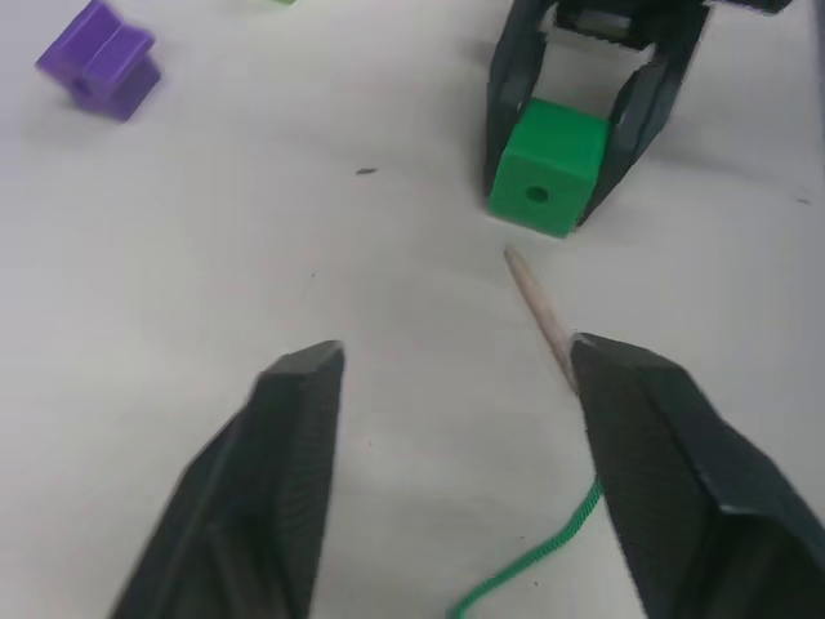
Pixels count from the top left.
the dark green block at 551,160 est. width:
1.1 inches
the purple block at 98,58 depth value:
7.1 inches
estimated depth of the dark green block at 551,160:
5.9 inches
